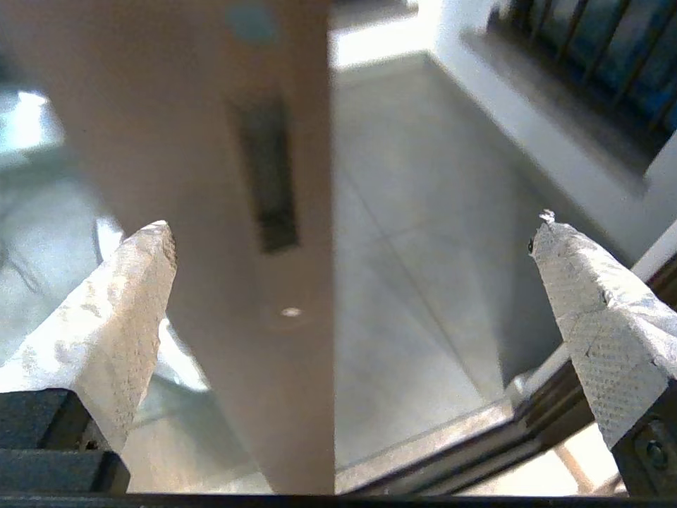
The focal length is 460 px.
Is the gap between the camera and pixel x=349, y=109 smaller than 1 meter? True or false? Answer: False.
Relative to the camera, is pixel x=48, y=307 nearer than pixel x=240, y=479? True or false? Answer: False.
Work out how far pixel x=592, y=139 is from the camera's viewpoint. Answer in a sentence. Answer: Looking through the camera, pixel x=592, y=139 is about 1.38 meters away.
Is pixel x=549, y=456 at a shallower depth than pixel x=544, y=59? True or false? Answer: True.
